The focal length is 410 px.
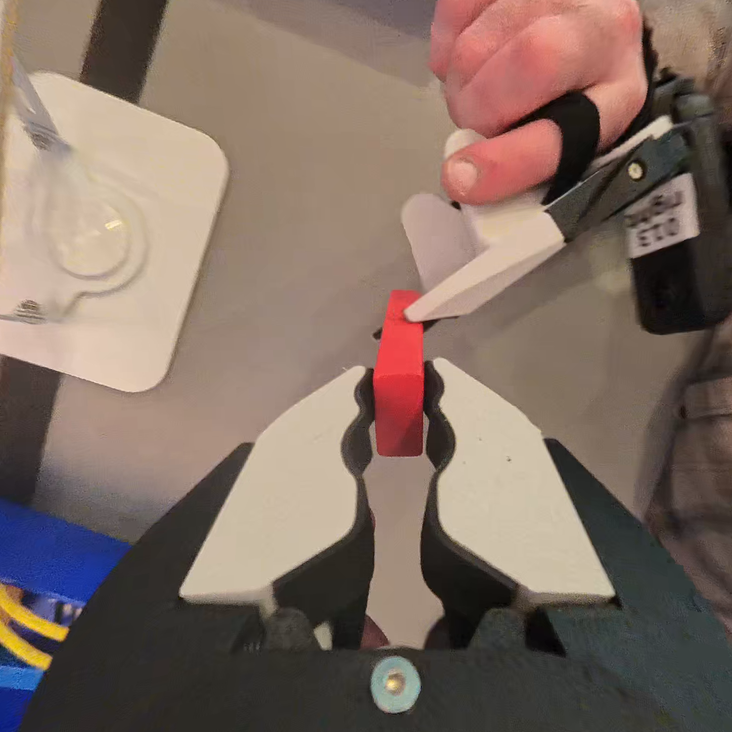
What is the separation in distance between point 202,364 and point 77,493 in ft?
0.52

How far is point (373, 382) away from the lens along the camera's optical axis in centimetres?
11.6

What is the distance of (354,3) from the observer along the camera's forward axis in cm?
37.6

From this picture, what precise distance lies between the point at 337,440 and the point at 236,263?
0.32 metres

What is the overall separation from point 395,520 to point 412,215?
0.28 m

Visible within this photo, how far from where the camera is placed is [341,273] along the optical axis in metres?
0.38

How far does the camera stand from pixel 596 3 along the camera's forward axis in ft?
0.49

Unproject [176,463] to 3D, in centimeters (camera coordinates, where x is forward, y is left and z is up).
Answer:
(37.6, 16.9, -9.1)

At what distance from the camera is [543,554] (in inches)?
2.50

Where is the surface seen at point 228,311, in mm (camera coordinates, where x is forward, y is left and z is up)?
(376, 119, 46)

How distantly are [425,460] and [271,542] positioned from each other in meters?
0.33

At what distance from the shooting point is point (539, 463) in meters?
0.08

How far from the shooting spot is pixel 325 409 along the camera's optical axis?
10.4 centimetres

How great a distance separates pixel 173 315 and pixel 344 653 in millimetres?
368

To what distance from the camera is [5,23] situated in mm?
205

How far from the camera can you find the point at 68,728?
4.8cm

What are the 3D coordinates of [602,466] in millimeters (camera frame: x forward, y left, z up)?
(392, -244, -104)

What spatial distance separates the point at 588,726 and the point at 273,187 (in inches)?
15.78
